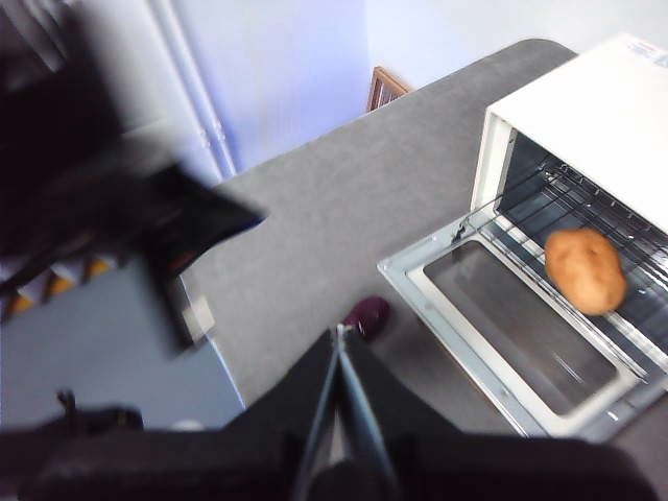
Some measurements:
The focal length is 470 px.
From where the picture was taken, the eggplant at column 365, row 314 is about 54 centimeters away.
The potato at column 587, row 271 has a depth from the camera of 44 centimeters.
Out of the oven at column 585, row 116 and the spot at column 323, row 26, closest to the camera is the oven at column 585, row 116.
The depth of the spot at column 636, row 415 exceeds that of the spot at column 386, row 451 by 42 centimeters.
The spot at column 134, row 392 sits 133 centimeters from the camera.
